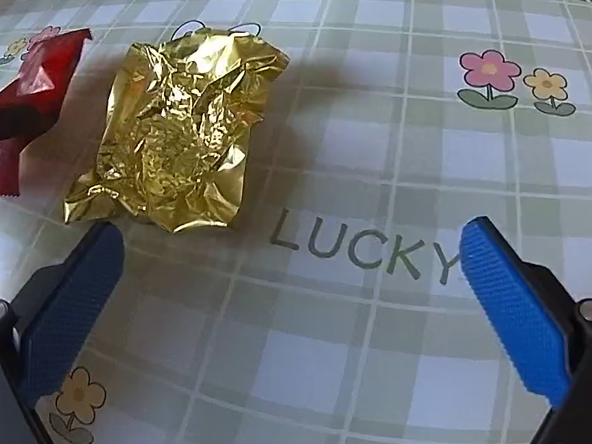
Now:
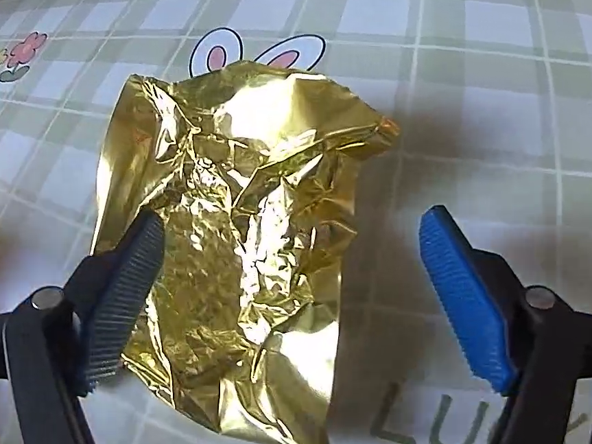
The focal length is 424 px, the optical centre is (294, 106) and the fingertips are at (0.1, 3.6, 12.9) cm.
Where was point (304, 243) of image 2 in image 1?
[232, 121]
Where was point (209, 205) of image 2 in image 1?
[178, 112]
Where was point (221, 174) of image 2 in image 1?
[187, 92]
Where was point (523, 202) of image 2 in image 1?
[377, 112]
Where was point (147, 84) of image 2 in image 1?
[144, 47]
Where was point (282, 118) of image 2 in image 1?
[225, 58]
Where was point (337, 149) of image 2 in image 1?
[253, 71]
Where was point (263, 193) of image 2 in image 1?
[210, 99]
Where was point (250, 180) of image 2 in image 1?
[203, 92]
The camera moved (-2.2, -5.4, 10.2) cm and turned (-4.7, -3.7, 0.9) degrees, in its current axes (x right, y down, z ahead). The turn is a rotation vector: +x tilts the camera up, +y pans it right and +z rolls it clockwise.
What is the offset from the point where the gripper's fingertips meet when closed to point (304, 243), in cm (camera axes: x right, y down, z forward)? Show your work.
In image 1: (232, 121)
Lens distortion: small
With the camera's turn undone = (232, 121) rotated by (4.7, 3.7, -0.9) degrees = (260, 87)
Shift in y = 87 - 243 = -156 px
Pixels from centre = 87 - 106 = -19 px
Depth = (focal length × move down - pixels from centre × move ahead) / shift = (424 × (-5.4) - (-19) × 10.2) / (-156) = (-2289.6 - (-193.8)) / (-156) = -2095.8 / (-156) = 13.4 cm
Right of the camera ≈ 0.4 cm
Down from the camera ≈ 4.5 cm
Offset = (right, down, depth) - fingertips = (0.4, 4.5, 13.4) - (0.1, 3.6, 12.9) = (0.3, 0.9, 0.5) cm
Between the fingers? maybe
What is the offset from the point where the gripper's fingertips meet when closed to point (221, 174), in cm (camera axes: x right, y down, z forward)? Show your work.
In image 1: (187, 92)
Lens distortion: small
With the camera's turn undone = (187, 92) rotated by (4.7, 3.7, -0.9) degrees = (215, 59)
Shift in y = 59 - 174 = -115 px
Pixels from centre = 59 - 106 = -47 px
Depth = (focal length × move down - pixels from centre × move ahead) / shift = (424 × (-5.4) - (-47) × 10.2) / (-115) = (-2289.6 - (-479.4)) / (-115) = -1810.2 / (-115) = 15.7 cm
Right of the camera = (x - centre x) × depth / focal length = (221 - 294) × 15.7 / 424 = -2.7 cm
Down from the camera = (y - centre y) × depth / focal length = (174 - 106) × 15.7 / 424 = 2.5 cm
Offset = (right, down, depth) - fingertips = (-2.7, 2.5, 15.7) - (0.1, 3.6, 12.9) = (-2.8, -1.1, 2.8) cm
Between the fingers? no
